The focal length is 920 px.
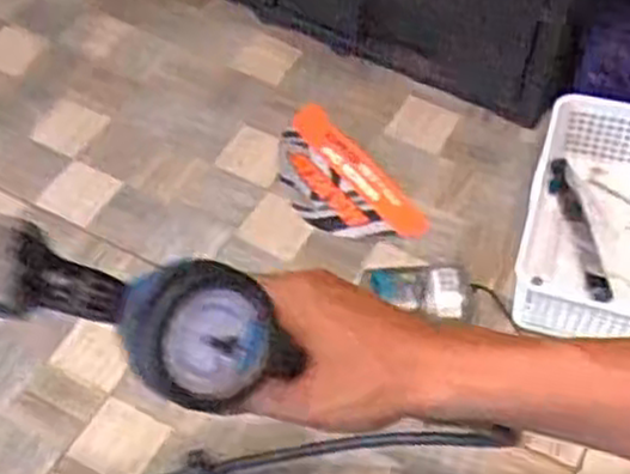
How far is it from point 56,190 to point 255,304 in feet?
2.067

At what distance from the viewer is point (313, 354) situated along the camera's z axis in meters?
0.435

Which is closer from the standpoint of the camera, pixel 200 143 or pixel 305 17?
pixel 200 143

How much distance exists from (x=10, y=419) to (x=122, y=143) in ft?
1.071

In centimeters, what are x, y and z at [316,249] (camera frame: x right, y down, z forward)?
(0.1, 1.3, 92.3)

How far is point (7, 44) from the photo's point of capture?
1.091 meters

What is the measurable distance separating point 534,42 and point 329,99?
23.2 cm

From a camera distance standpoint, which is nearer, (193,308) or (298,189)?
(193,308)

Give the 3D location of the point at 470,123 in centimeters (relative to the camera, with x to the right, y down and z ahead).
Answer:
(17.1, -12.4, 101.1)

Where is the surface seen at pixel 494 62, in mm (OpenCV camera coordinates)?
(206, -199, 1054)

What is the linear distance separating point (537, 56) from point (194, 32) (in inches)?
15.92

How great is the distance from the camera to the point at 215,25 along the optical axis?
3.736 feet

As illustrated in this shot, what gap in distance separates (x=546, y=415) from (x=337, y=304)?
0.373ft

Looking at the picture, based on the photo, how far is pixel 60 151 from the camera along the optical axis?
1.004m

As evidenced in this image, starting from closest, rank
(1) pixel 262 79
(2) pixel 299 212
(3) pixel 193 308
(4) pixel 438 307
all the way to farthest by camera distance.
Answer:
(3) pixel 193 308 < (4) pixel 438 307 < (2) pixel 299 212 < (1) pixel 262 79

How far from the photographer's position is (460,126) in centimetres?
101.0

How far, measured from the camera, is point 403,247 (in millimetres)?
917

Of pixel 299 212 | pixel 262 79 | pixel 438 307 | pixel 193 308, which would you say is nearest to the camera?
pixel 193 308

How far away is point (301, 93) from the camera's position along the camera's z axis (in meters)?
1.039

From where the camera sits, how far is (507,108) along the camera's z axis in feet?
3.687

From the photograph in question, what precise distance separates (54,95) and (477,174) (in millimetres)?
478

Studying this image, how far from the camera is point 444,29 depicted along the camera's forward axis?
40.68 inches
